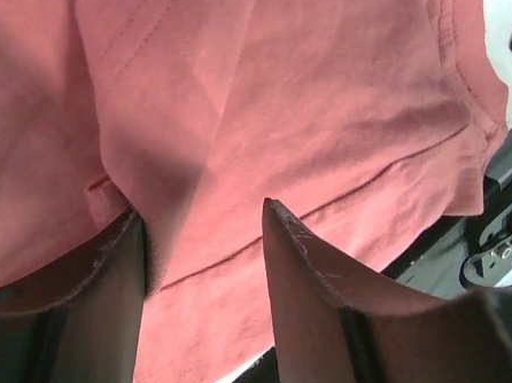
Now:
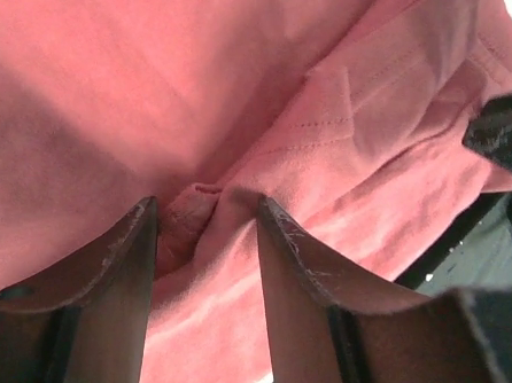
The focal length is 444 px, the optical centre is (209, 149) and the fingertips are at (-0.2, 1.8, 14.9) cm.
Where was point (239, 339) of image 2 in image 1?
[214, 335]
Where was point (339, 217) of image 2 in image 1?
[319, 227]
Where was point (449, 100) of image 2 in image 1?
[432, 126]
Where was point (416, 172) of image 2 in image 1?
[390, 193]
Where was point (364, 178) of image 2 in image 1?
[342, 194]
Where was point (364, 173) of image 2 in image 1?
[342, 190]
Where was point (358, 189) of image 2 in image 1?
[339, 204]
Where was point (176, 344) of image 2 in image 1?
[154, 335]
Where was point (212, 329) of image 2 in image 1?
[192, 324]
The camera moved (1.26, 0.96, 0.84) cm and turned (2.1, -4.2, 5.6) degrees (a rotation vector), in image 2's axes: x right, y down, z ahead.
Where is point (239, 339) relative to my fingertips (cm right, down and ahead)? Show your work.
Match in image 1: (214, 335)
Lens distortion: small
Without the rotation = (214, 335) rotated by (-2.1, 4.2, -5.6) degrees = (266, 352)
Parallax in x = 266 − 239 = 27 px
Pixels from centre = 266 − 209 = 57 px
Depth = (focal length × move right − pixels from centre × move ahead) / parallax = (444 × 1.26 − 57 × 0.84) / 27 = (559.44 − 47.88) / 27 = 511.56 / 27 = 18.9 cm
Right of the camera = (x − centre x) × depth / focal length = (239 − 209) × 18.9 / 444 = 1.3 cm
Down from the camera = (y − centre y) × depth / focal length = (339 − 149) × 18.9 / 444 = 8.1 cm
Offset = (right, down, depth) − fingertips = (1.3, 8.1, 18.9) − (-0.2, 1.8, 14.9) = (1.5, 6.3, 4.0) cm
Between the fingers? no
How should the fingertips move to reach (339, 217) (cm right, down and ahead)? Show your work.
Match in image 1: (319, 227)
Lens distortion: small
Without the rotation = (319, 227) rotated by (-2.1, 4.2, -5.6) degrees = (363, 233)
Parallax in x = 363 − 339 = 24 px
Pixels from centre = 363 − 209 = 154 px
Depth = (focal length × move right − pixels from centre × move ahead) / parallax = (444 × 1.26 − 154 × 0.84) / 24 = (559.44 − 129.36) / 24 = 430.08 / 24 = 17.9 cm
Right of the camera = (x − centre x) × depth / focal length = (339 − 209) × 17.9 / 444 = 5.2 cm
Down from the camera = (y − centre y) × depth / focal length = (217 − 149) × 17.9 / 444 = 2.7 cm
Offset = (right, down, depth) − fingertips = (5.2, 2.7, 17.9) − (-0.2, 1.8, 14.9) = (5.4, 0.9, 3.0) cm
Between the fingers? no
